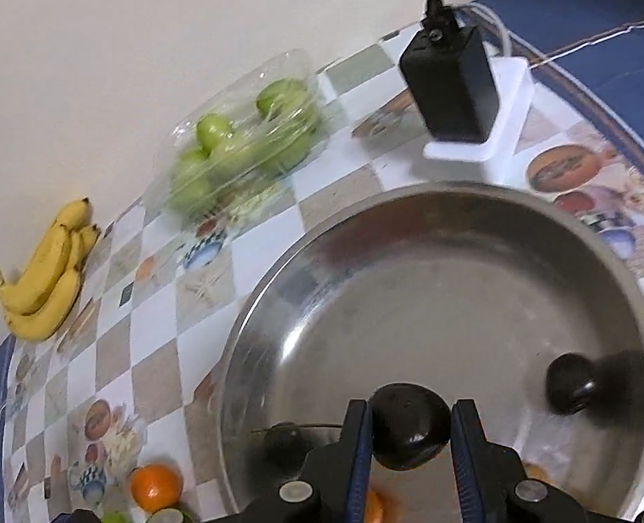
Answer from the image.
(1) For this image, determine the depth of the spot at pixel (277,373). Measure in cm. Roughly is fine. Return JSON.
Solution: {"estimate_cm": 25}
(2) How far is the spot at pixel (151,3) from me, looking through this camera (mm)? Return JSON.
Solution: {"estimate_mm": 361}
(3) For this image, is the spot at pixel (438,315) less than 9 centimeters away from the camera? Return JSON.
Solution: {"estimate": false}
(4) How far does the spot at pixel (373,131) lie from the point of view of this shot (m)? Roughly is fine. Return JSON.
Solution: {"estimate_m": 0.34}
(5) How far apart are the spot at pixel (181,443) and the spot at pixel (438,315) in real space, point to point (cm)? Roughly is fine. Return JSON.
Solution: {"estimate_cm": 20}
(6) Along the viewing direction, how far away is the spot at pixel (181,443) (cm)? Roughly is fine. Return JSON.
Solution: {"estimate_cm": 27}
